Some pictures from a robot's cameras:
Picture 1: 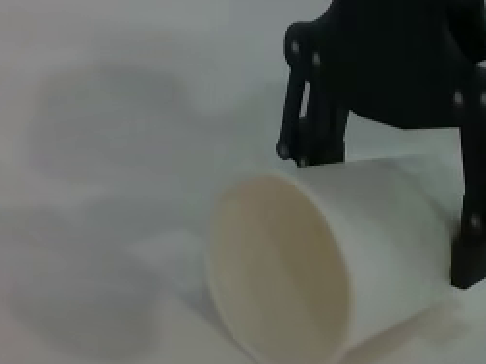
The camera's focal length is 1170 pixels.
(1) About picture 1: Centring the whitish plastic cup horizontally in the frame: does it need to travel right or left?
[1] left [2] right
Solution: 1
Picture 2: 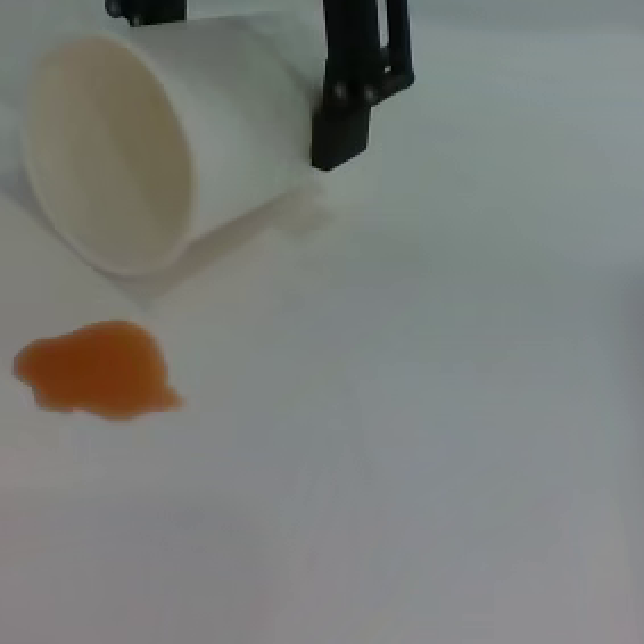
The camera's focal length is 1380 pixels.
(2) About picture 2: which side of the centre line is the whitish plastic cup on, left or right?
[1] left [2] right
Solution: 1
